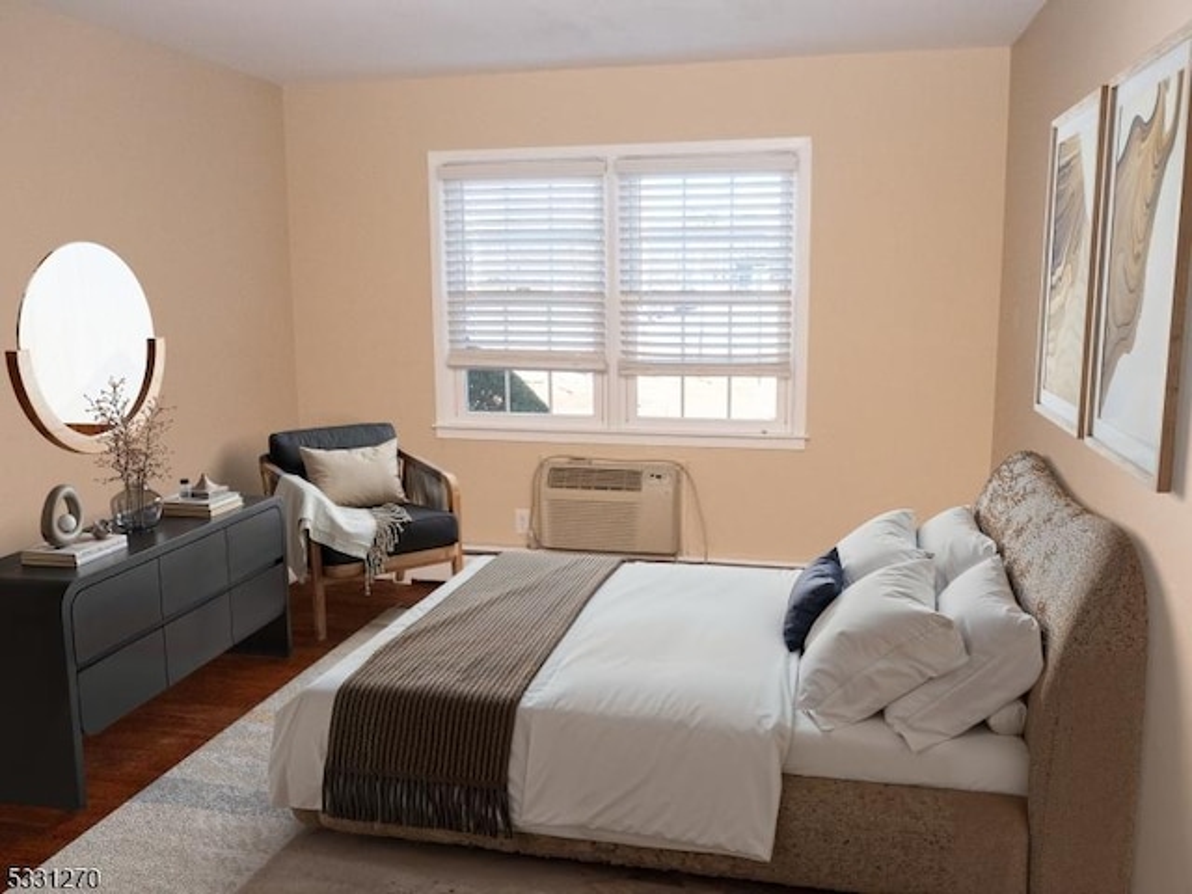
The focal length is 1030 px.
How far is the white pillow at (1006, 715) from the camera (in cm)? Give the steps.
Edges: (985, 720), (1026, 720)
Actual span ≈ 9.8 cm
Apparent span = 1026 - 985 = 41 px
Distance from the camera = focal length * actual span / apparent span = 1030 * 9.8 / 41 = 246.2 cm
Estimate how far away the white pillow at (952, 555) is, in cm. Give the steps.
Edges: (936, 586), (996, 545)
Actual span ≈ 22.1 cm
Apparent span = sqrt((996 - 936)^2 + (586 - 545)^2) = 73 px
Distance from the camera = focal length * actual span / apparent span = 1030 * 22.1 / 73 = 311.8 cm
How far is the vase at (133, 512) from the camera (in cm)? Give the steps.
Edges: (110, 508), (162, 508)
Actual span ≈ 18.5 cm
Apparent span = 162 - 110 = 52 px
Distance from the camera = focal length * actual span / apparent span = 1030 * 18.5 / 52 = 366.4 cm
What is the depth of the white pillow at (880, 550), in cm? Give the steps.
Edges: (839, 563), (917, 523)
Actual span ≈ 26.9 cm
Apparent span = sqrt((917 - 839)^2 + (563 - 523)^2) = 88 px
Distance from the camera = focal length * actual span / apparent span = 1030 * 26.9 / 88 = 314.9 cm
